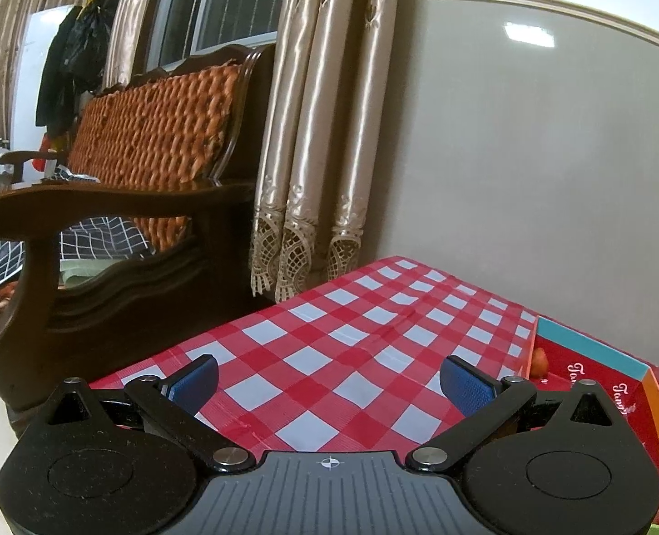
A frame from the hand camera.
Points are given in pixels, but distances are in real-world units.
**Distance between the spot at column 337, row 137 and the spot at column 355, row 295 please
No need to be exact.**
307 mm

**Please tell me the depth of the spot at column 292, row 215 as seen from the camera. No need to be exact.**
586 mm

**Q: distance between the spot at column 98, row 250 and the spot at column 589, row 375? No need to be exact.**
906 mm

